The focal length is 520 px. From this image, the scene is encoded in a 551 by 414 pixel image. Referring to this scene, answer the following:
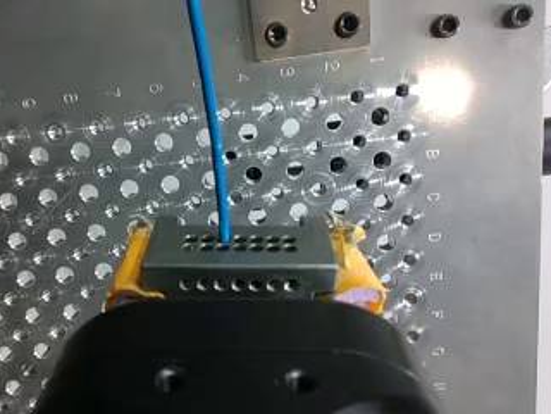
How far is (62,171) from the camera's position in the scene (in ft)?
0.805

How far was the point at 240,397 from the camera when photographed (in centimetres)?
6.9

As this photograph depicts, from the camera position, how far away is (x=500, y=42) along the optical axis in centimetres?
24.2

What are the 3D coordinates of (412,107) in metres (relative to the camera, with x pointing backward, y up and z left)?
(-0.248, 0.046, -0.063)

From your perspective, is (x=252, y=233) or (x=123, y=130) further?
(x=123, y=130)

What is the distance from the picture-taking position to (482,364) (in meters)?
0.290

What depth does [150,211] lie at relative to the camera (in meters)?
0.252

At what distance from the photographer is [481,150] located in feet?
0.857

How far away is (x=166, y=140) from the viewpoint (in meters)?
0.244

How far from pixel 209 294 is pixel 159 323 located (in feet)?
0.099

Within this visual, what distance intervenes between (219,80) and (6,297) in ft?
0.510

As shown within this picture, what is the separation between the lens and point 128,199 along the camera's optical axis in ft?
0.819

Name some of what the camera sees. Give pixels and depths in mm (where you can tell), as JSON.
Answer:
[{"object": "blue cable", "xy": [214, 126]}, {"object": "connector", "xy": [233, 259], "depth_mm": 111}]

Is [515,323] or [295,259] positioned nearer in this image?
[295,259]

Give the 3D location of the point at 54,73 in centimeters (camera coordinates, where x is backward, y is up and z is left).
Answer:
(-23.6, 6.2, 10.2)

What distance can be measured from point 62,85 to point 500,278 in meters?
0.239

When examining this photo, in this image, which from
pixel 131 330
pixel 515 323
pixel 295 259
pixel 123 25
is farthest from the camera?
pixel 515 323

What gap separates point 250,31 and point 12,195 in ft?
0.454
